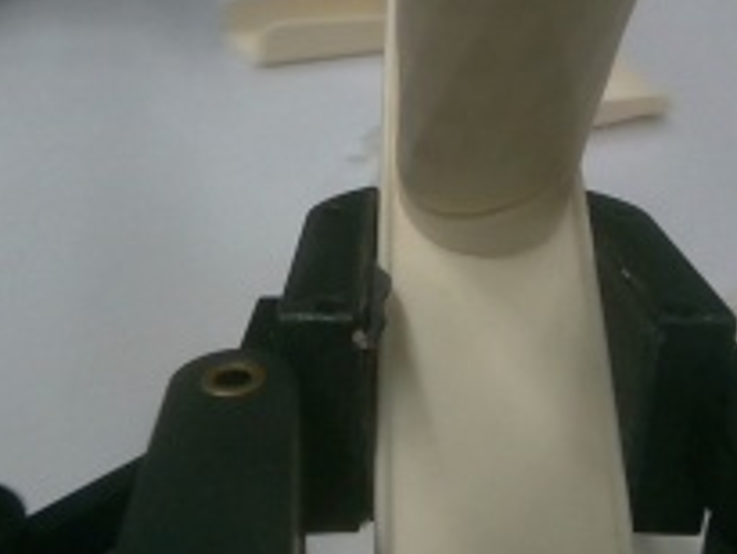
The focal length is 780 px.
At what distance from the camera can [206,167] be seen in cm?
31.0

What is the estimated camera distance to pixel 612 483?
0.253 feet

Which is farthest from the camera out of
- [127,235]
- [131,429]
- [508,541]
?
[127,235]

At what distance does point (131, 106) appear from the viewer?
12.99 inches

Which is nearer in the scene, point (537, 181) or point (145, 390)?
point (537, 181)

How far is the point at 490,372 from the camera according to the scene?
3.30 inches

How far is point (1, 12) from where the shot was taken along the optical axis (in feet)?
1.205

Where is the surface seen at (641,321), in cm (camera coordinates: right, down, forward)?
(2.8, 0.5, 8.1)

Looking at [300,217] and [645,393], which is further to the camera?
[300,217]

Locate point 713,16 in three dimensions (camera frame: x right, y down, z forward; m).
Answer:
(0.184, -0.139, 0.401)

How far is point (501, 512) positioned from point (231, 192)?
24.2cm

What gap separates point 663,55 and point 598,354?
1.109ft

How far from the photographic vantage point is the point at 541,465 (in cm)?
7.8

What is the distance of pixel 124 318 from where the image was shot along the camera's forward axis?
0.868 ft

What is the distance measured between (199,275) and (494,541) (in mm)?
216

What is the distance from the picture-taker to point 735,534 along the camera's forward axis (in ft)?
0.240

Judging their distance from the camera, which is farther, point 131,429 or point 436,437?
point 131,429

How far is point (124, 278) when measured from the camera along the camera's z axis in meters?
0.274

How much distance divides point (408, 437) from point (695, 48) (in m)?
0.364

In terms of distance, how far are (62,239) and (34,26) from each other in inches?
5.36

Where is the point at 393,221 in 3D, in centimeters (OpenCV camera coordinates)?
(0.3, -0.7, 9.5)

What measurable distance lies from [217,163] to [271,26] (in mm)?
77

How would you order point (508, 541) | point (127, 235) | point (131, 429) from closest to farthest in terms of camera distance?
point (508, 541), point (131, 429), point (127, 235)
